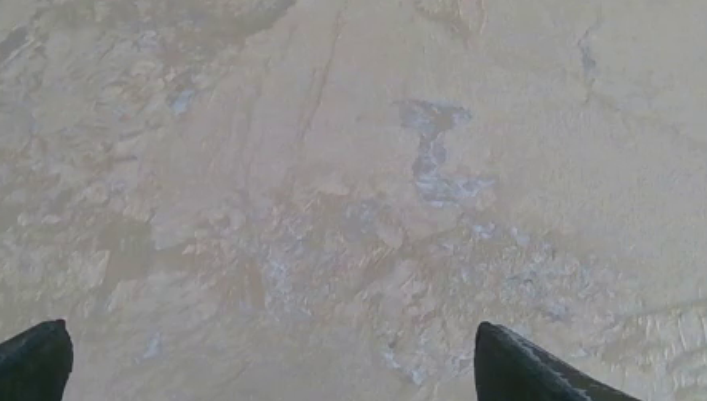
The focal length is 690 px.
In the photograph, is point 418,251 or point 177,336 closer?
point 177,336

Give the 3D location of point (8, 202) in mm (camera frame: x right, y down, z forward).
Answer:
(-145, 1, 278)

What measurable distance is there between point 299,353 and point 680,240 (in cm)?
15.5

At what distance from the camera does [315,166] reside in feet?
0.954

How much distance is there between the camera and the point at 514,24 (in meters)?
0.340

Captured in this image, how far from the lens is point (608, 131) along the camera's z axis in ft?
0.998

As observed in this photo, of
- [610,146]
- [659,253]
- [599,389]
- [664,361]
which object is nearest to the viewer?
[599,389]

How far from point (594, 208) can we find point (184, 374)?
6.81 inches

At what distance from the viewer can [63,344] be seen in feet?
0.462

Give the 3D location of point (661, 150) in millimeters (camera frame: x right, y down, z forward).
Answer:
(129, -20, 299)

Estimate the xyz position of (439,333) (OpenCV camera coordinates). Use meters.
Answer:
(0.031, 0.048, 0.250)

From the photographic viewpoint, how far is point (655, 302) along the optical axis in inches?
10.22

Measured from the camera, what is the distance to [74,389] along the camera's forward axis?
0.236 meters

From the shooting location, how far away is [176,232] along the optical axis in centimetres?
27.2

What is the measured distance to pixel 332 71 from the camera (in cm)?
32.2

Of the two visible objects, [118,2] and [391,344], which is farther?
[118,2]

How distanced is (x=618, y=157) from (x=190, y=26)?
20.7 cm

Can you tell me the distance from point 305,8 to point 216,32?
0.046 m

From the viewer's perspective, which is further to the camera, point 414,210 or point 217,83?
point 217,83

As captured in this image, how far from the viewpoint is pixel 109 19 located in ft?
1.115

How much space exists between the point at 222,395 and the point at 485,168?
0.141m

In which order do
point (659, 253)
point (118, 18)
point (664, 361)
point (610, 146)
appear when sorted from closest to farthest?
point (664, 361) < point (659, 253) < point (610, 146) < point (118, 18)

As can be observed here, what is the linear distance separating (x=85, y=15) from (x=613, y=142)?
259 mm
